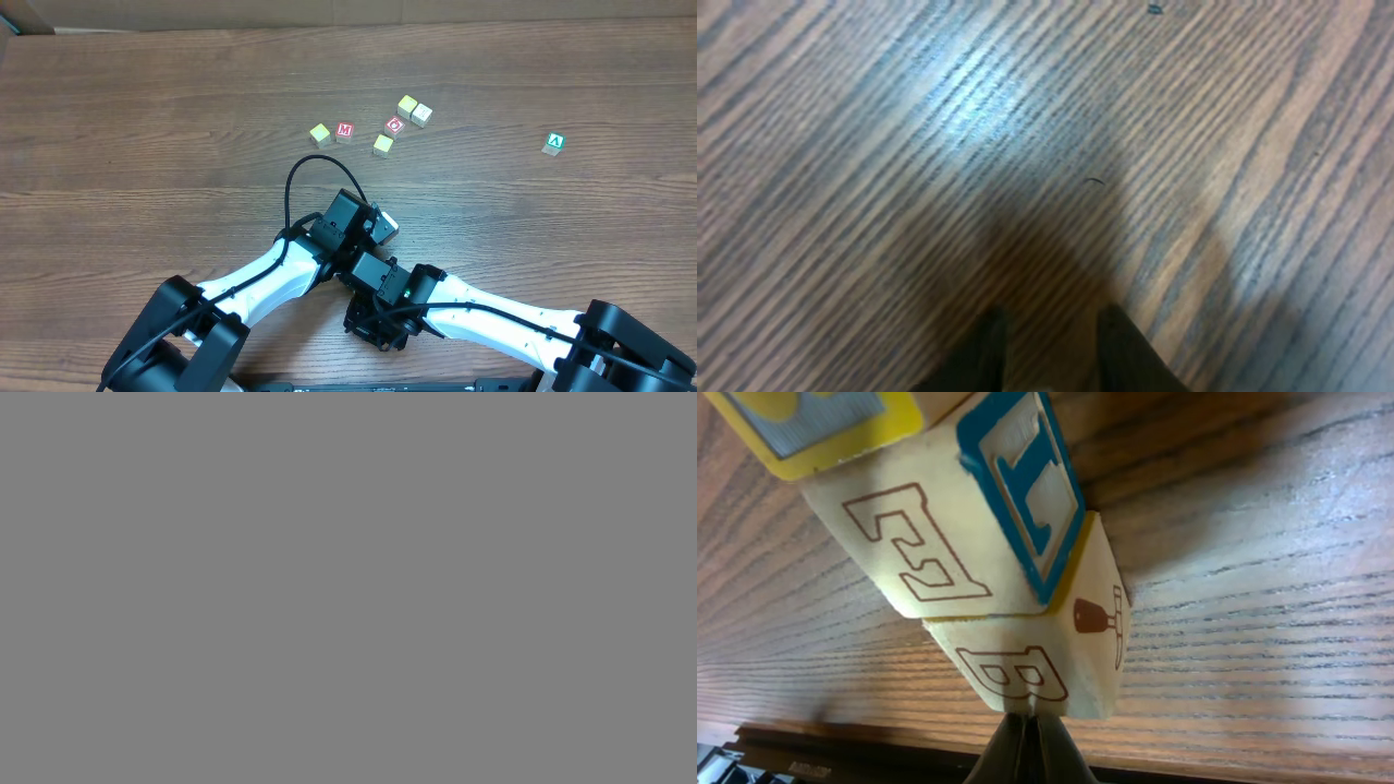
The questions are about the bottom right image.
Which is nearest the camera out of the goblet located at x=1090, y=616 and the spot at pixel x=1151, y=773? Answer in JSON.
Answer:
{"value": "goblet located at x=1090, y=616"}
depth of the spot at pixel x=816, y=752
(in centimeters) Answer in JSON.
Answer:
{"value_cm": 25.7}
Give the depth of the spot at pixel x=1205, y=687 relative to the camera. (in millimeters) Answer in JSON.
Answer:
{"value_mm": 110}
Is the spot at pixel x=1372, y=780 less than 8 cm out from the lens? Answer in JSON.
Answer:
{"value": false}
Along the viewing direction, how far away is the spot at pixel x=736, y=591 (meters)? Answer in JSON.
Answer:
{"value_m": 0.151}
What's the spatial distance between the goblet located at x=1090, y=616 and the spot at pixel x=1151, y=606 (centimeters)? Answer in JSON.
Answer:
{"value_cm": 2.7}
